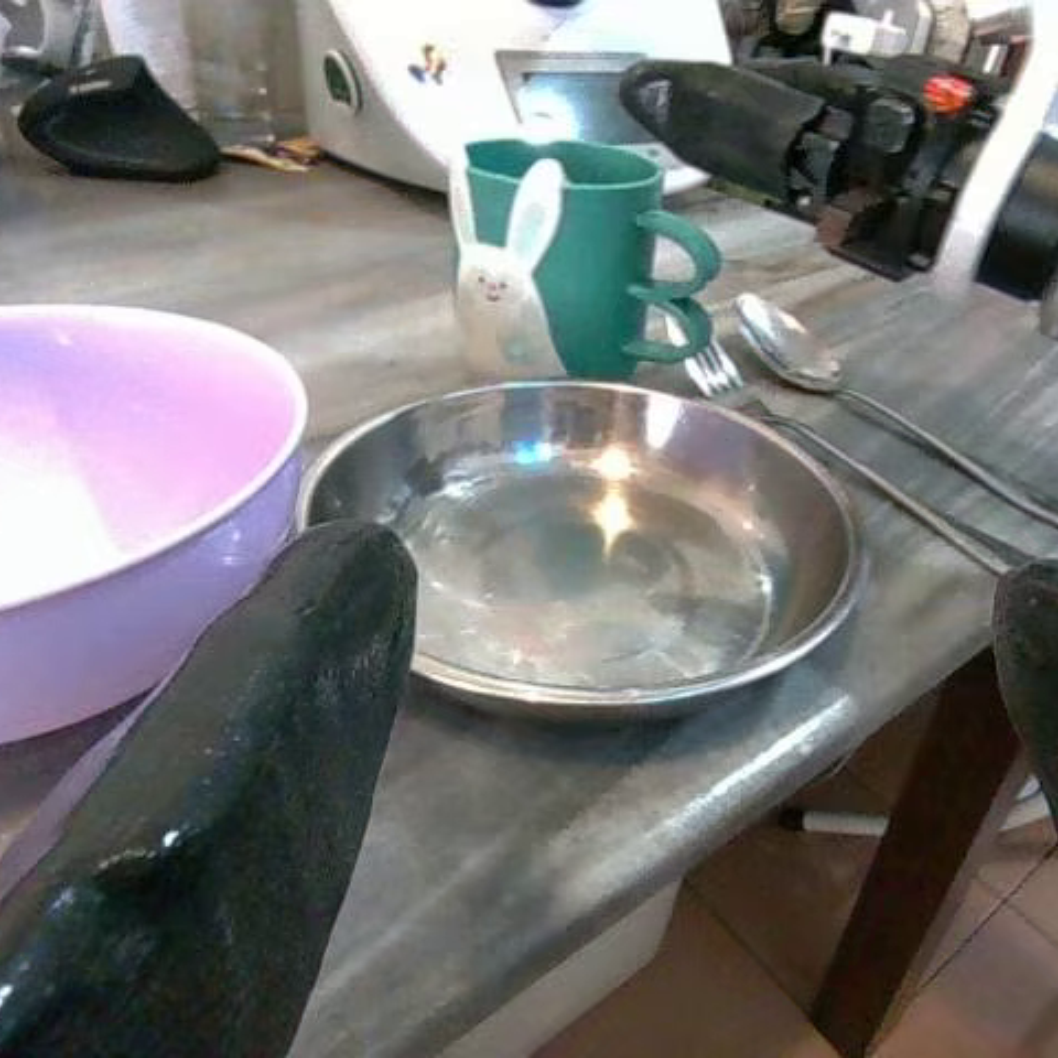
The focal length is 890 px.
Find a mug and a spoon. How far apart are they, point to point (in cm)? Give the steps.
Mug: pixel (556, 221), depth: about 29.7 cm
Spoon: pixel (796, 358), depth: about 39.8 cm
Gap across the image: about 10.2 cm
Depth gap = 39.8 - 29.7 = 10.1 cm
Distance = sqrt(gap across the image^2 + depth gap^2) = sqrt(10.2^2 + 10.1^2) = 14.4 cm
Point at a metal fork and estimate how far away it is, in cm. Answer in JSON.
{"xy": [717, 375], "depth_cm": 38.3}
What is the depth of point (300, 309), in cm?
42.2
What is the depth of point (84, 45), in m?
0.564
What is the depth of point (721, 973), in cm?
89.2
